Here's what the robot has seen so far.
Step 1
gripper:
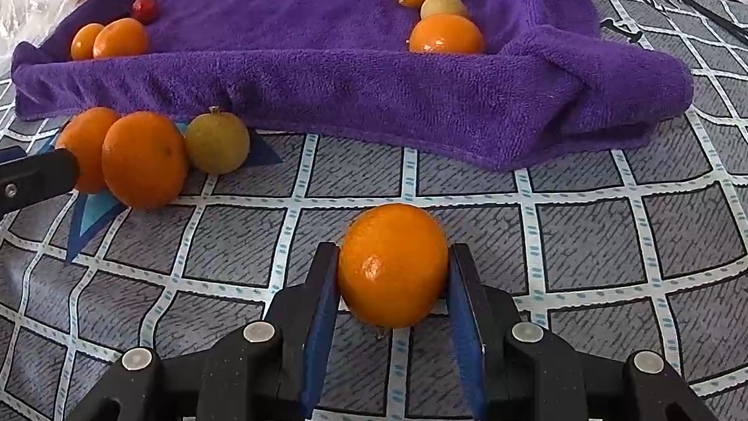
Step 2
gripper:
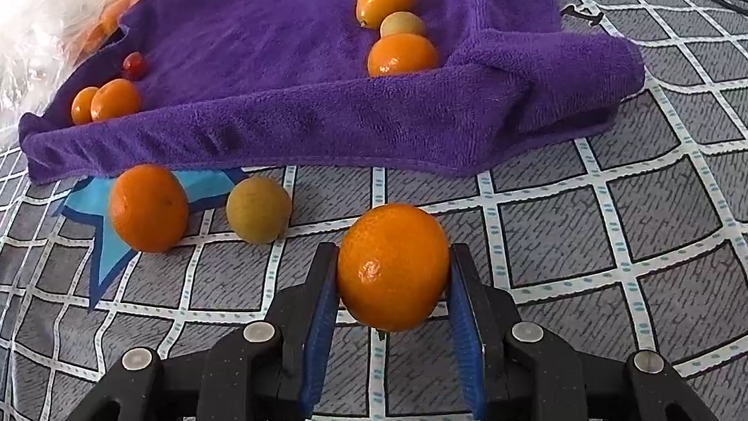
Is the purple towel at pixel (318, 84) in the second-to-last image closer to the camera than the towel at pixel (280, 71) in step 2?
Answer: Yes
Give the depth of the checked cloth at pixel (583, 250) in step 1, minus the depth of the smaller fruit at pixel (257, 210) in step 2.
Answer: -27 millimeters
